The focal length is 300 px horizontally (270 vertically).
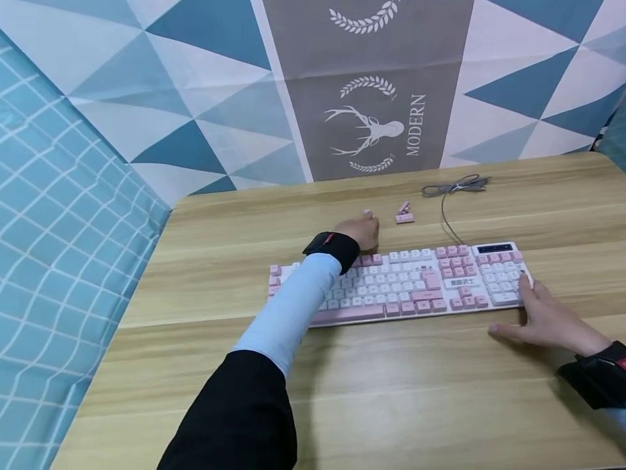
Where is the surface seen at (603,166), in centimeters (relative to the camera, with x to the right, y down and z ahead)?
(62.5, -16.6, 57.2)

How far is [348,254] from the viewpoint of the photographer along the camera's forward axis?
16.81 inches

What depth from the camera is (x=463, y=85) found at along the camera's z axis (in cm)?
50.5

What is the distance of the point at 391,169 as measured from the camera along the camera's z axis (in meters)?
0.68

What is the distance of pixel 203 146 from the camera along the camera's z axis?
663mm

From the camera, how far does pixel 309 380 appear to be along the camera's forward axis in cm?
43.6

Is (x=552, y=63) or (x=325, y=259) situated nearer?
(x=325, y=259)

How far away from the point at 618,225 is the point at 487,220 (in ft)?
0.71

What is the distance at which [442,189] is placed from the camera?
2.022 feet

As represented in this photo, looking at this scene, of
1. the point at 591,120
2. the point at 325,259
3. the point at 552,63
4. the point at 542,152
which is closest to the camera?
the point at 325,259

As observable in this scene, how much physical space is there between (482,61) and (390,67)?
15.3 cm

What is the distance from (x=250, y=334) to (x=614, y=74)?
2.454ft

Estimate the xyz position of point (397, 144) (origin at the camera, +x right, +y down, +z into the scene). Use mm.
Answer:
(178, -211, 620)

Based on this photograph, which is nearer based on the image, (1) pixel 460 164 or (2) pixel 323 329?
(2) pixel 323 329

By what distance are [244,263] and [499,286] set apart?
0.45 m

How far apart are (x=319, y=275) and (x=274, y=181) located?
1.412 feet

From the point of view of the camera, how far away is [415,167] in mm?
670

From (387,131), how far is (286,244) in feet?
1.06

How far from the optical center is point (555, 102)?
515 mm

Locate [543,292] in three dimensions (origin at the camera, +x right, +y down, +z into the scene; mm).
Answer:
(343, 97, 409)

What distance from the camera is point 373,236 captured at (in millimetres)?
504

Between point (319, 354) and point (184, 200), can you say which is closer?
point (319, 354)

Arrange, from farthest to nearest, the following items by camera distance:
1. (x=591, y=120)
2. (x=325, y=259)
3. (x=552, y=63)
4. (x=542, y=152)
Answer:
(x=542, y=152)
(x=591, y=120)
(x=552, y=63)
(x=325, y=259)
